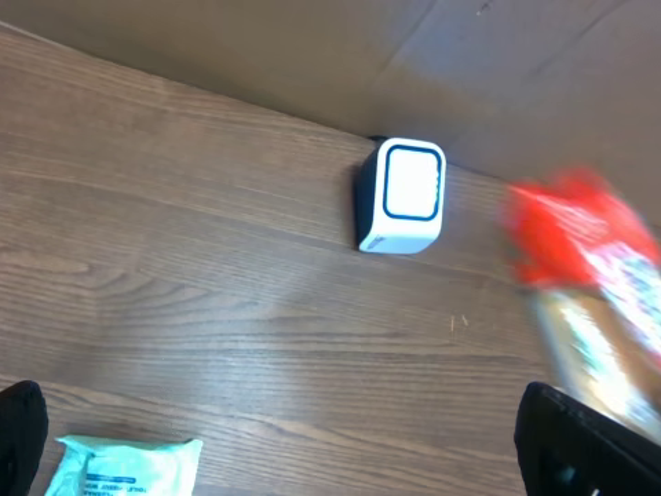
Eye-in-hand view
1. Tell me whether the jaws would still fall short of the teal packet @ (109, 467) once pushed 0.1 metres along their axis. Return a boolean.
true
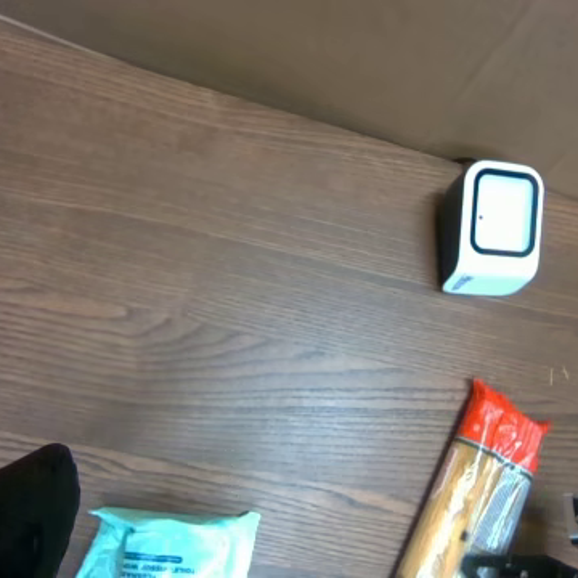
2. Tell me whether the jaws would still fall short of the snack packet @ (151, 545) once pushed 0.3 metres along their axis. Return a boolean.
false
